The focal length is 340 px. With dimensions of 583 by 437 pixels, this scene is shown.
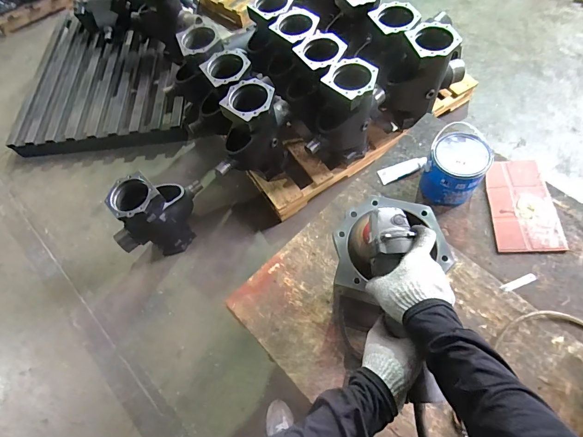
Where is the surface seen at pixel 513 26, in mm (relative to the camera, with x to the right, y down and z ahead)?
(1388, -1197, 2124)

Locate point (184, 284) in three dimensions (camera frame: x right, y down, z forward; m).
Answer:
(-0.489, 0.301, 1.557)

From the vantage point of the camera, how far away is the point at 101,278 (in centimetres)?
163.4

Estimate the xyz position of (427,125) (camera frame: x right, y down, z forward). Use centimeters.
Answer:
(47.2, -32.2, 118.5)

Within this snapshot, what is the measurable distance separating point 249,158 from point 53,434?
53.52 inches

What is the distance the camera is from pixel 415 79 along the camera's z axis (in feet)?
4.71

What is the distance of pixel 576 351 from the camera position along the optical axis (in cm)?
84.6

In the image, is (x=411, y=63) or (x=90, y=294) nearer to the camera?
(x=411, y=63)

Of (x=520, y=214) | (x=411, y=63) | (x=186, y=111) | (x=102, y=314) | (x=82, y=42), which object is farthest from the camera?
(x=82, y=42)

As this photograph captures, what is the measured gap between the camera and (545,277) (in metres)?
0.93

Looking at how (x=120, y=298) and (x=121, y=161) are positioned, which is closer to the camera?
(x=120, y=298)

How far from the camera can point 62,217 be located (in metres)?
1.79

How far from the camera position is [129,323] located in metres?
1.51

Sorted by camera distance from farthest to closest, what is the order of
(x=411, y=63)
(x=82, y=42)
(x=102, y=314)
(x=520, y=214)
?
(x=82, y=42), (x=102, y=314), (x=411, y=63), (x=520, y=214)

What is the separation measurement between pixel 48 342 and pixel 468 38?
2792mm

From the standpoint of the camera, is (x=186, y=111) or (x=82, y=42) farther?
(x=82, y=42)

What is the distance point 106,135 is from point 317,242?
139.6 centimetres

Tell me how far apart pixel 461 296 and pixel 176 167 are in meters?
1.52

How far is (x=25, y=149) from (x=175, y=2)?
111.8cm

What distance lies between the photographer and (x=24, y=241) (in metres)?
1.79

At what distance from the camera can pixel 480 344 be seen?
34.0cm

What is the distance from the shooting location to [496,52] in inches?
80.30

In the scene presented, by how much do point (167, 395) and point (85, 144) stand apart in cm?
135.1
